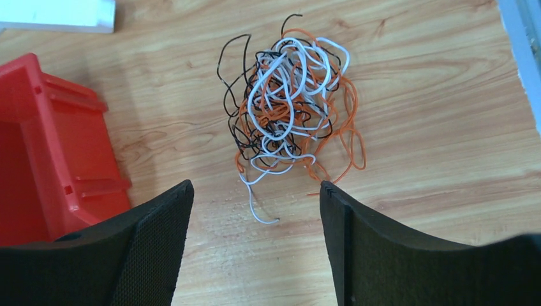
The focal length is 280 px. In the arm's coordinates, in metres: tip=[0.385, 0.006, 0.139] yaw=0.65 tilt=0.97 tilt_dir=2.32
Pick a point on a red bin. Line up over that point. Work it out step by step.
Red bin: pixel (62, 184)
Going straight down, the gripper lands at: (280, 183)
Error right in the image ≈ -0.165 m
Error up in the image ≈ 0.000 m
Image right, in the arm's axes = (cos(yaw), sin(yaw)) = (cos(0.65), sin(0.65)) = (0.796, 0.605)
Image up, in the arm's axes = (-sin(yaw), cos(yaw)) = (-0.605, 0.796)
Move = error right × image right + error up × image up = -0.165 × (0.796, 0.605) + 0.000 × (-0.605, 0.796) = (-0.131, -0.100) m
Target = tip + move = (0.385, 0.006) + (-0.131, -0.100) = (0.254, -0.094) m
Distance to move = √((-0.131)² + (-0.100)²) = 0.165 m
Lined up to begin with (within 0.02 m)? 0.165 ≥ 0.02, so no
